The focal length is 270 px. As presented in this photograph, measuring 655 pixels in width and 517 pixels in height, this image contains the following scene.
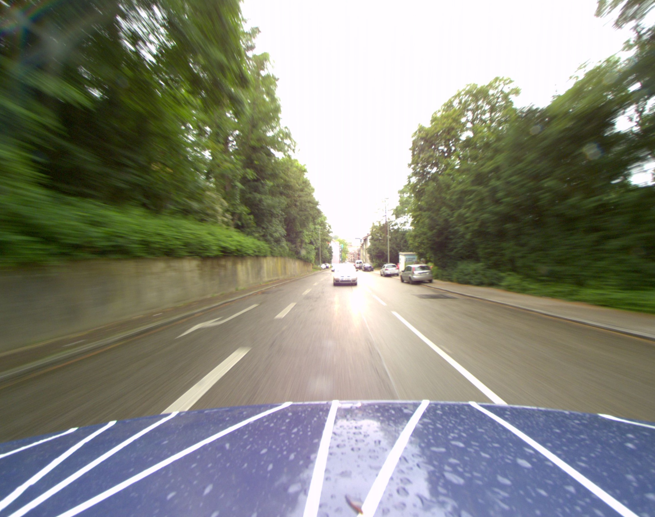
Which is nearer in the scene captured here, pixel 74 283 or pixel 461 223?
pixel 74 283

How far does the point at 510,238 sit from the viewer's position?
39.2ft

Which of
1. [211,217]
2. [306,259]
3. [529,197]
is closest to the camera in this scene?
[529,197]

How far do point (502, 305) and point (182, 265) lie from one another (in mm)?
12496

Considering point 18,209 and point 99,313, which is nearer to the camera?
point 18,209

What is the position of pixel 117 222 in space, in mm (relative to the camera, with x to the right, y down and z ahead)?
(-6177, -1061, 8133)

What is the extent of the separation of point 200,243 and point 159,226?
8.01ft

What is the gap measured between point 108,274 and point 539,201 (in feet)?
45.9

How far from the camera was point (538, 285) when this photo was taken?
10.9 m

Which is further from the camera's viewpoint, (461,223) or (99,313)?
(461,223)

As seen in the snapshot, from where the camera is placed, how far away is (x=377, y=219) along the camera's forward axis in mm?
62611

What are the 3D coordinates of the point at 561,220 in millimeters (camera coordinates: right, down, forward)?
(8123, -1318, 9035)

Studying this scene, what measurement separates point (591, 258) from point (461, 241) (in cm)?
963

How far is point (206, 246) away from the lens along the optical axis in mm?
12116

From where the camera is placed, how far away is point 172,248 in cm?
997

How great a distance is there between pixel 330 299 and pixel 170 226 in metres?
7.03

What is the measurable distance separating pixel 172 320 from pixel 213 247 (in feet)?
17.3

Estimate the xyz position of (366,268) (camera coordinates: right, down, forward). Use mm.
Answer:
(7589, 1931, 50920)

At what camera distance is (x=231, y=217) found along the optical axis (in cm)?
1850

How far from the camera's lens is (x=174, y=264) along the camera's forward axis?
1035 centimetres

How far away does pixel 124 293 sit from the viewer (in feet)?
26.0

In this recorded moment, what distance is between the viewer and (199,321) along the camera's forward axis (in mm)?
8479

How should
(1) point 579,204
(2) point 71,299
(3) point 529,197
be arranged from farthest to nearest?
1. (3) point 529,197
2. (1) point 579,204
3. (2) point 71,299
